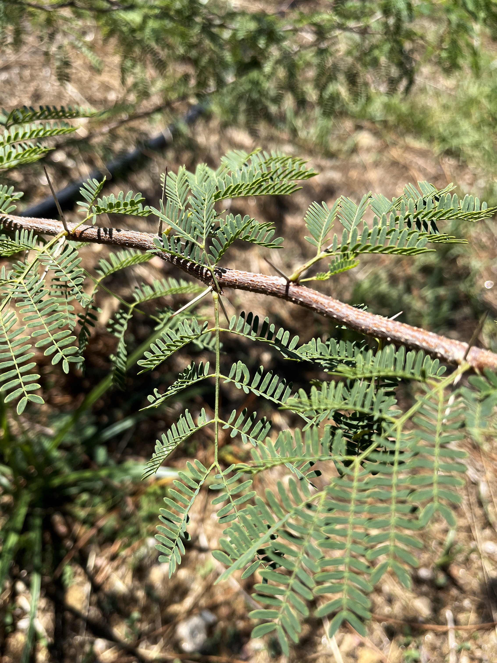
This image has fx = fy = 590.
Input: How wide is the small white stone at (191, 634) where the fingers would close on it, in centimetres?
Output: around 3 centimetres
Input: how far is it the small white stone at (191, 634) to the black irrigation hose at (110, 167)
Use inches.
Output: around 15 inches
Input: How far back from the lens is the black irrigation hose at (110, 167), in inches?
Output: around 20 inches
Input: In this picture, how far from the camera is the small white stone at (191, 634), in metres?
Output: around 0.40 metres
